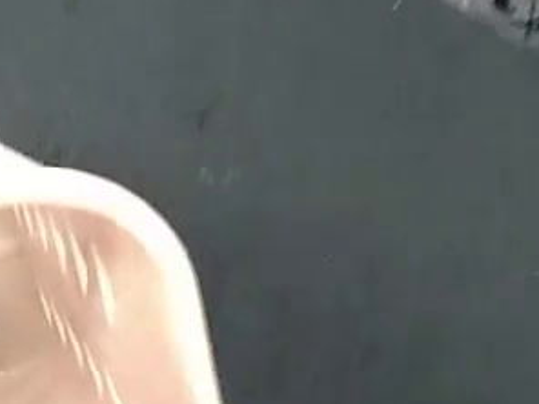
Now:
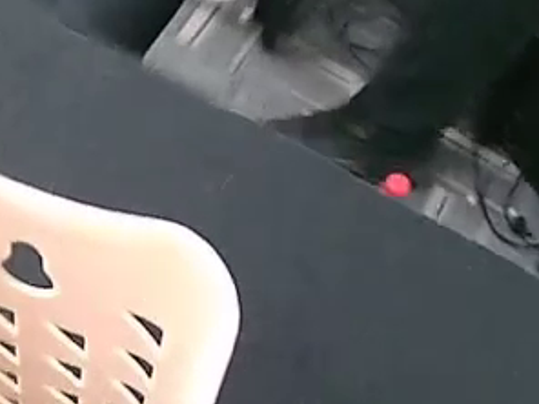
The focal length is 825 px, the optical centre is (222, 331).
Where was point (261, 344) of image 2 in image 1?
[163, 121]
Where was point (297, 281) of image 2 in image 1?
[207, 43]
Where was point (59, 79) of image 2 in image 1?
out of view
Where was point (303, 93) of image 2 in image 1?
out of view
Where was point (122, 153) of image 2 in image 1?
out of view
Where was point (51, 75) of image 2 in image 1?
out of view
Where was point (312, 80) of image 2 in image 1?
out of view
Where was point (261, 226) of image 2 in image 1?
out of view
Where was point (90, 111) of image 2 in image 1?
out of view
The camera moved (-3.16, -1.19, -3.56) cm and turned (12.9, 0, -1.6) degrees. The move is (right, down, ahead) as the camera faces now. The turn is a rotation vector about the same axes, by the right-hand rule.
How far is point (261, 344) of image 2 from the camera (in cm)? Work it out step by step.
In image 1: (163, 121)
Lens distortion: small
With the camera's turn undone = (163, 121) rotated by (-12.9, 0, 1.6) degrees = (168, 310)
Parallax in x = 168 - 261 = -93 px
Pixels from centre = 168 - 222 = -54 px
Depth = (focal length * move right - pixels from centre * move ahead) / parallax = (825 * (-3.16) - (-54) * (-3.56)) / (-93) = (-2607 - 192.24) / (-93) = -2799.24 / (-93) = 30.1 cm
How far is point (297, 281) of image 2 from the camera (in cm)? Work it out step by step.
In image 1: (207, 43)
Lens distortion: small
With the camera's turn undone = (207, 43) rotated by (-12.9, 0, 1.6) degrees = (213, 239)
Parallax in x = 213 - 297 = -84 px
Pixels from centre = 213 - 222 = -9 px
Depth = (focal length * move right - pixels from centre * move ahead) / parallax = (825 * (-3.16) - (-9) * (-3.56)) / (-84) = (-2607 - 32.04) / (-84) = -2639.04 / (-84) = 31.4 cm
